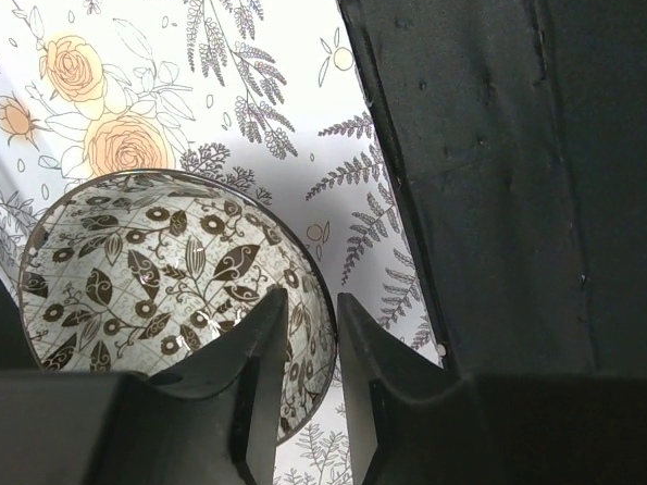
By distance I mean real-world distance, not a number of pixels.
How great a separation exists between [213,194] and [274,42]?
0.215 ft

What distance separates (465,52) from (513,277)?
0.097 metres

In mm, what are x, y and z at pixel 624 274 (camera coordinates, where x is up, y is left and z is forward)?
(-14, -131, 185)

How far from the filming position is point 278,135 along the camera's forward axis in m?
0.180

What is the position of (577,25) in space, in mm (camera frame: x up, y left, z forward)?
(80, -94, 158)

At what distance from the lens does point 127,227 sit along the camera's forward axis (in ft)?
0.551

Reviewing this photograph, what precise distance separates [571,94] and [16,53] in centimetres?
22.9

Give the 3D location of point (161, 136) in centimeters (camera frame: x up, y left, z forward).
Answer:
(4.6, 7.1, 18.5)

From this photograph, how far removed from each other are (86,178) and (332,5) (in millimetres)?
132

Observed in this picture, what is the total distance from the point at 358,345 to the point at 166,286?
11.9 cm

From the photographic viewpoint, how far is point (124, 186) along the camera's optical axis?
0.145m

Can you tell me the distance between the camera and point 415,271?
0.194 meters

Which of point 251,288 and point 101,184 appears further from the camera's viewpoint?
point 251,288

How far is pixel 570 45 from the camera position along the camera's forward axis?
0.161 meters

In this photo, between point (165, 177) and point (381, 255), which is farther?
point (381, 255)

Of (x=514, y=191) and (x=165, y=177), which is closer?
(x=165, y=177)

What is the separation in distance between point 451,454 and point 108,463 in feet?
0.084

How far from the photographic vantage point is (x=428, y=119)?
0.575ft

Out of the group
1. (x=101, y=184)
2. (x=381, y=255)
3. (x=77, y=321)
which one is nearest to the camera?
(x=101, y=184)

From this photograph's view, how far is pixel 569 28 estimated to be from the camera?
0.522 ft

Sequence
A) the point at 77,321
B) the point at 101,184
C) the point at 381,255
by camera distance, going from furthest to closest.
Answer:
the point at 381,255
the point at 77,321
the point at 101,184

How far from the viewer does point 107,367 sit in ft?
0.565

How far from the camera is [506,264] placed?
0.189 metres
